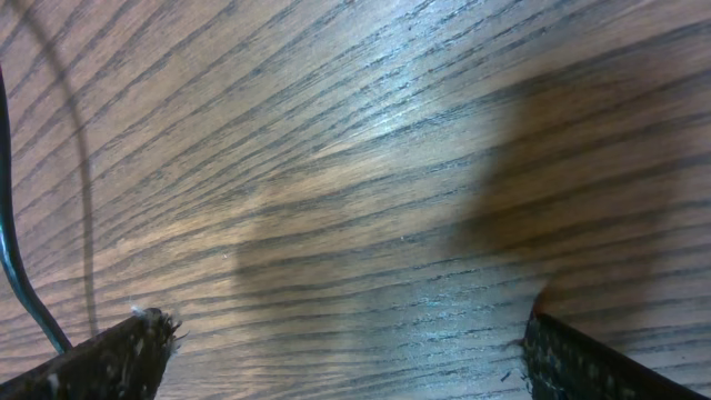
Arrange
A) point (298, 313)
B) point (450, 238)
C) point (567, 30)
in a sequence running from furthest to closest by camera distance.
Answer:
point (298, 313) > point (450, 238) > point (567, 30)

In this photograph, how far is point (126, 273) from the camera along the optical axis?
14.3 centimetres

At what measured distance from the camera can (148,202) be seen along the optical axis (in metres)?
0.128

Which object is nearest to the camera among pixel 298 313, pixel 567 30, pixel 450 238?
pixel 567 30

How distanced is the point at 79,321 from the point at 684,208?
0.222 meters

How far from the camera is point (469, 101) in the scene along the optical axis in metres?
0.085

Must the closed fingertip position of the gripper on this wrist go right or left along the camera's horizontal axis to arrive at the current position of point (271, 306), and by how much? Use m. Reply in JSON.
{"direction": "left", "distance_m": 0.027}

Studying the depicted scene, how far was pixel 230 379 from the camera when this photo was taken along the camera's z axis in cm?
14.2

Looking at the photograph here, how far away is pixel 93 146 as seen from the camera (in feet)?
0.421

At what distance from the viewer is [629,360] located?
0.068 m

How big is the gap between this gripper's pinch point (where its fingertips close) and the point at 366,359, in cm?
2.9

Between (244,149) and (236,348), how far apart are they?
0.253ft

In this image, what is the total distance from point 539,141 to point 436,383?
0.078 meters

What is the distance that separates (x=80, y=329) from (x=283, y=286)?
0.118 m

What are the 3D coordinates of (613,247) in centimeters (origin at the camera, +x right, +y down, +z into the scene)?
(6.1, 1.1, 8.4)

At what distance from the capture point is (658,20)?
6.9cm

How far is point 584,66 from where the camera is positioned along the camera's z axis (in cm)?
7.5

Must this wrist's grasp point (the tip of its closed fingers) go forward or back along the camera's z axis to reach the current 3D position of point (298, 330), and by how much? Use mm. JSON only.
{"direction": "forward", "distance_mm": 28}

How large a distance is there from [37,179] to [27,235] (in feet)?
0.104

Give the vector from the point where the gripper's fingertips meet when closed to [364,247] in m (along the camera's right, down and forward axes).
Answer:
(0.004, -0.021, 0.010)

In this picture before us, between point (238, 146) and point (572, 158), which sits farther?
point (238, 146)

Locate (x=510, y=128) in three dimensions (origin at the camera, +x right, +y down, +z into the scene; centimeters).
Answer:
(3.7, -1.6, 8.4)

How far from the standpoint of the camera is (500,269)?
94 millimetres

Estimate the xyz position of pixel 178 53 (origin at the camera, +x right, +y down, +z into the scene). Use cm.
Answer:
(-5.2, -4.3, 10.6)

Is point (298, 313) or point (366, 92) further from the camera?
point (298, 313)

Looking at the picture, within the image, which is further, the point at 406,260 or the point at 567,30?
the point at 406,260
